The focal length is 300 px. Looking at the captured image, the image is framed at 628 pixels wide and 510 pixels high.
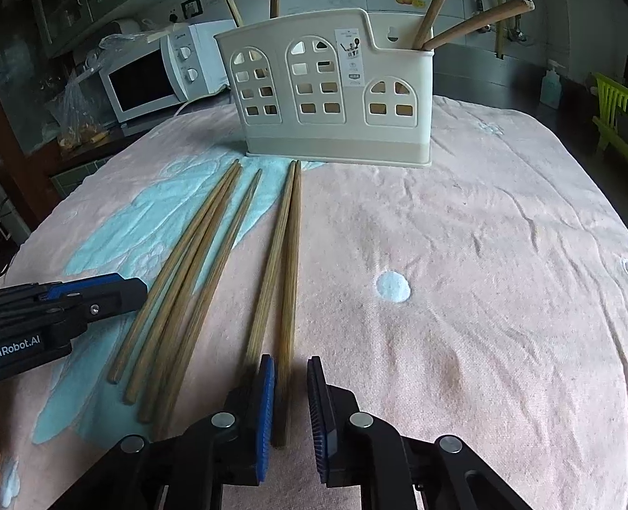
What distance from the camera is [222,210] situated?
0.227 meters

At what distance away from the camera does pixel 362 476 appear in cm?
5.9

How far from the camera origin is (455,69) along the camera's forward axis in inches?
30.62

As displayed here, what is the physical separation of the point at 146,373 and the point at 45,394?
0.095 metres

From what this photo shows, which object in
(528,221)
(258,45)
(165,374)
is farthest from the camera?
(258,45)

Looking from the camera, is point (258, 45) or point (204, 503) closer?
point (204, 503)

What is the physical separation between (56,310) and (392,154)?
0.263 meters

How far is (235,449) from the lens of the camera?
0.063 metres

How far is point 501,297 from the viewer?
14.0 cm

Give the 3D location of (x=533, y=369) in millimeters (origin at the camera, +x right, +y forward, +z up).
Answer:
(110, 107, -51)

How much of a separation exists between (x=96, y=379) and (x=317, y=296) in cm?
14.3

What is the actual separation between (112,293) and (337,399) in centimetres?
12.7

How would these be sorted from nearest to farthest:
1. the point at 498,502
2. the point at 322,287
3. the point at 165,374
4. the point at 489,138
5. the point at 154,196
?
the point at 498,502 → the point at 165,374 → the point at 322,287 → the point at 154,196 → the point at 489,138

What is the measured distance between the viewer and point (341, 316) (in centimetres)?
14.5

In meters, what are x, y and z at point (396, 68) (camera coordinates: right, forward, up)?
(0.068, 0.194, 0.149)

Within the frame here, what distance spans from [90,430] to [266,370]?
0.115 meters

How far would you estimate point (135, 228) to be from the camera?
0.236 metres

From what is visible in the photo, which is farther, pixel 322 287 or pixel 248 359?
pixel 322 287

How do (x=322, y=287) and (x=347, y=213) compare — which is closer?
(x=322, y=287)

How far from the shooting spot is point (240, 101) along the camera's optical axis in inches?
10.35

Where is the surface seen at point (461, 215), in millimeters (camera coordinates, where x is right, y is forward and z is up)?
(106, 193, 31)

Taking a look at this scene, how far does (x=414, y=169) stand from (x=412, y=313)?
0.150 metres

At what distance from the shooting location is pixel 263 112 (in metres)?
0.261
